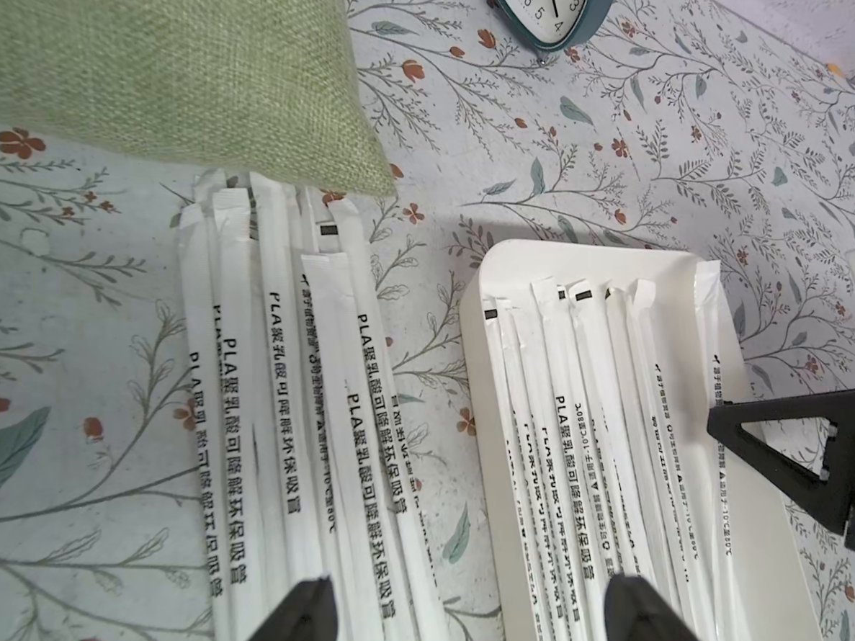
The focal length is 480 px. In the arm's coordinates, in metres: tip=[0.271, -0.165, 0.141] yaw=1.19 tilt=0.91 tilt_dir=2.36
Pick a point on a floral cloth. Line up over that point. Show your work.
Floral cloth: at (20, 593)
Spot straight below the gripper: (345, 557)
Offset right in the picture: about -0.105 m
Offset up in the picture: about -0.007 m
Picture right, in the arm's axes = (cos(yaw), sin(yaw)) = (cos(1.19), sin(1.19)) = (0.372, 0.928)
Picture up, in the arm's axes = (-sin(yaw), cos(yaw)) = (-0.928, 0.372)
Move = offset right * picture right + offset up * picture up = -0.105 * (0.372, 0.928) + (-0.007) * (-0.928, 0.372) = (-0.033, -0.100) m
New position = tip + move = (0.271, -0.165) + (-0.033, -0.100) = (0.238, -0.265) m
Distance to move = sqrt((-0.033)^2 + (-0.100)^2) = 0.105 m
Lined up to begin with (within 0.02 m)? 0.105 >= 0.02, so no
